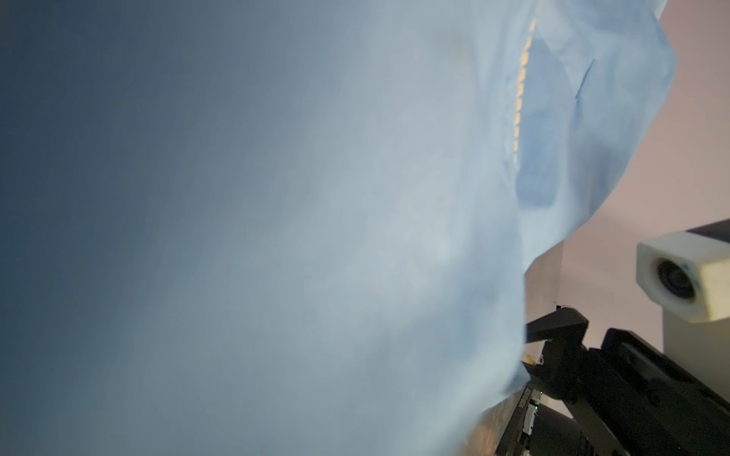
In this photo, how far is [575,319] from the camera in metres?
0.184

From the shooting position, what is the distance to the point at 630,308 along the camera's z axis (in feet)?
1.645

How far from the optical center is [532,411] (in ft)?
1.105

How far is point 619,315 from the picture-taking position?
1.684ft

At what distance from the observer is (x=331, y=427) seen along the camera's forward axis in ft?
0.267

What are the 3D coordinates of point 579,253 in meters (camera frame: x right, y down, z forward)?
(0.437, 0.056, 0.533)

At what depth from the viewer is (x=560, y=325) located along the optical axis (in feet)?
0.592

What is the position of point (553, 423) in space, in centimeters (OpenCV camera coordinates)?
(23.1, 23.6, 32.3)

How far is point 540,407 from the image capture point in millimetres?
343

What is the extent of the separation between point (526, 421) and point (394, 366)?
0.350 m

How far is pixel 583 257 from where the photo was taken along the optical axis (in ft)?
1.745

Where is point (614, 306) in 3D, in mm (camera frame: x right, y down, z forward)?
(493, 154, 516)

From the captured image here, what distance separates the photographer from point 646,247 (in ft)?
0.415
